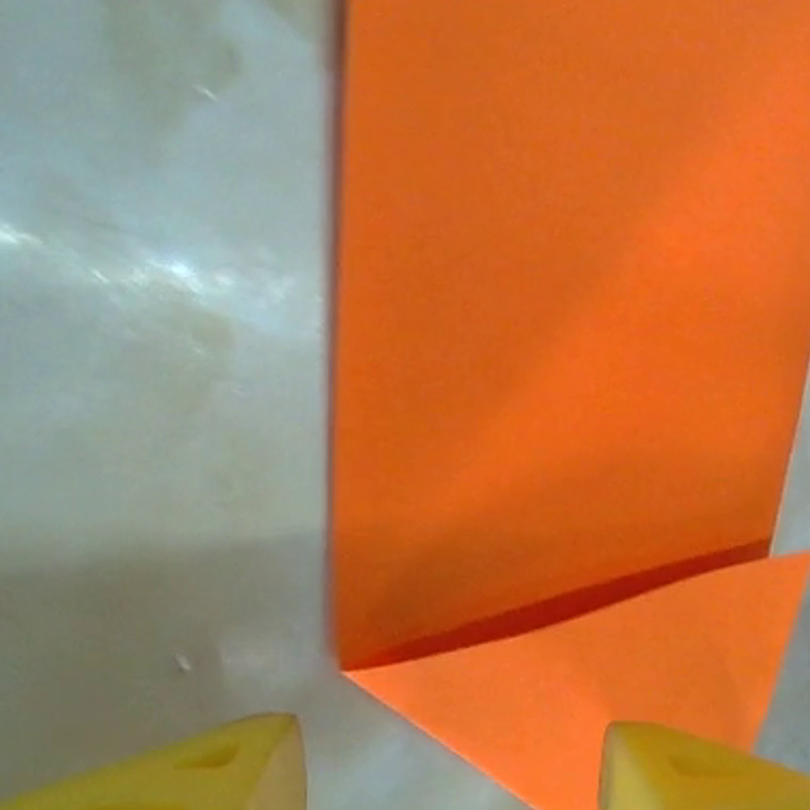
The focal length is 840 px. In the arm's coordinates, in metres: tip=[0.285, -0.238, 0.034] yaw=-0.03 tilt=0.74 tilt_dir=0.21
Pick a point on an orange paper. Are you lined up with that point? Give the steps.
Orange paper: pixel (600, 126)
Where the gripper would land if lowered straight down: (350, 687)
Error right in the picture ≈ 0.040 m
Error up in the picture ≈ 0.069 m
Picture right, in the arm's axes = (cos(yaw), sin(yaw)) = (cos(-0.03), sin(-0.03)) = (1.000, -0.030)
Picture up, in the arm's axes = (-sin(yaw), cos(yaw)) = (0.030, 1.000)
Move = error right × picture right + error up × picture up = 0.040 × (1.000, -0.030) + 0.069 × (0.030, 1.000) = (0.042, 0.068) m
New position = tip + move = (0.285, -0.238) + (0.042, 0.068) = (0.327, -0.170) m
Length of the move = √(0.042² + 0.068²) = 0.080 m
Lined up (within 0.02 m)? 0.080 ≥ 0.02, so no
